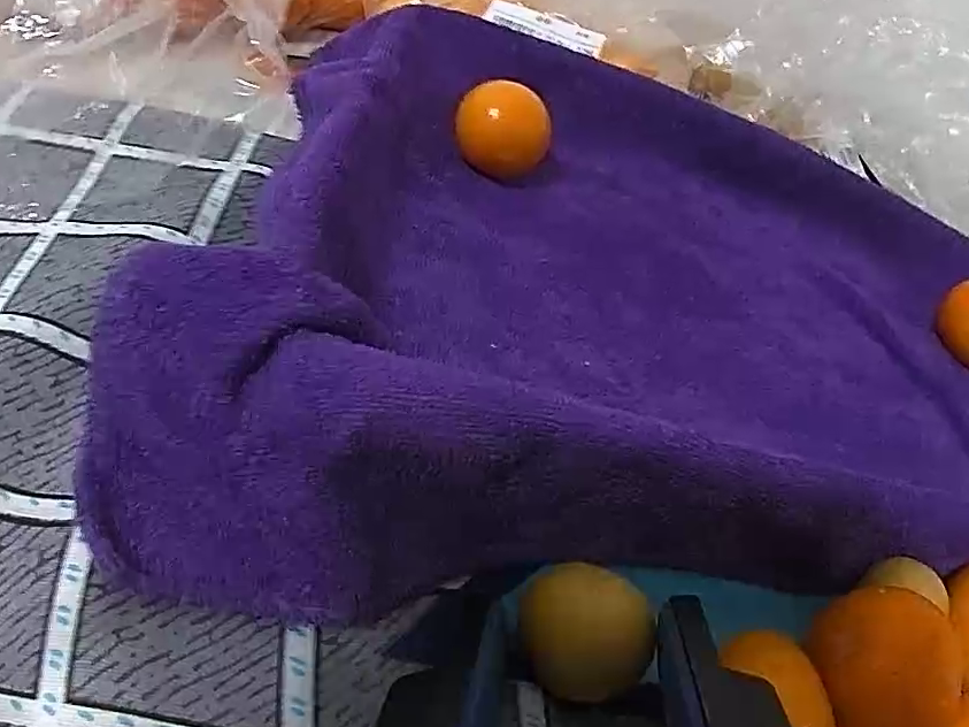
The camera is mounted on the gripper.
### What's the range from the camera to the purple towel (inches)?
7.9 inches

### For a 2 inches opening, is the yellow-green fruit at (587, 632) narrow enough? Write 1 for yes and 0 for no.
1

